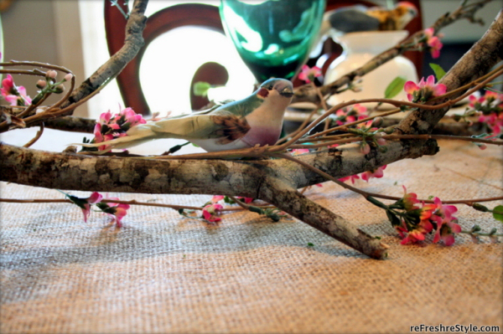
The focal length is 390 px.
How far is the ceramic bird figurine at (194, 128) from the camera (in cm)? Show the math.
Edges: (99, 153), (293, 87)
Physical span ~ 17.0 cm
Span in the image = sqrt((293 - 99)**2 + (153 - 87)**2) = 205 px
Depth = focal length * physical span / span in the image = 390 * 17.0 / 205 = 32.3 cm
